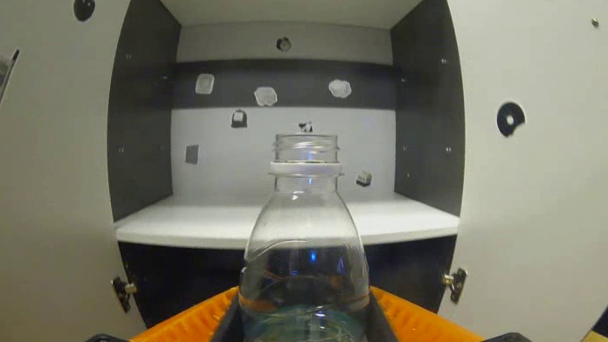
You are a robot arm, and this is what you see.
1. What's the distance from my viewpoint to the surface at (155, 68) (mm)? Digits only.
430
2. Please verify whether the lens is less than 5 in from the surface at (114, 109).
no
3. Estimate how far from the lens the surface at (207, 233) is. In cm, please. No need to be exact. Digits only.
30
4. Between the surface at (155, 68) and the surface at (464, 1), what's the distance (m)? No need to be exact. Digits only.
0.52
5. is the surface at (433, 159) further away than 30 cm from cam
yes
